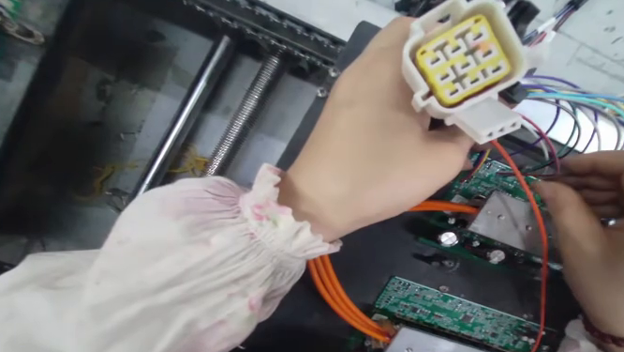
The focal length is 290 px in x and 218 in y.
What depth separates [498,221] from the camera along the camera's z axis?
0.171m

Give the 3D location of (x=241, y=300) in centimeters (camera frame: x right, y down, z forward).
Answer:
(-2.7, 6.1, 10.4)

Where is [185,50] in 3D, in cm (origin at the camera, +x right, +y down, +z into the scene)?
(-11.1, -14.6, 35.5)

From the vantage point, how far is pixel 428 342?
0.162m

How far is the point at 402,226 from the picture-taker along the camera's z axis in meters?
0.205

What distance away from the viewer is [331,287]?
0.605 ft

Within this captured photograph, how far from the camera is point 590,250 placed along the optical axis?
0.120m

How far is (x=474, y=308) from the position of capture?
0.190 meters

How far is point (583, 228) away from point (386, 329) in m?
0.153

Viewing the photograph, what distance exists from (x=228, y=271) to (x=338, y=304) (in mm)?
112

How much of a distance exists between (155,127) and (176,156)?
0.042m

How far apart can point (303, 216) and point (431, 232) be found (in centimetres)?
13.3

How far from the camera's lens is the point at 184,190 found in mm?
129

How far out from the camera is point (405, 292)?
0.648ft

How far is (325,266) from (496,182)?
15.1cm

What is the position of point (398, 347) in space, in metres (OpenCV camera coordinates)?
(0.057, 0.152, 0.162)

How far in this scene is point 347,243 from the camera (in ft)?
0.685
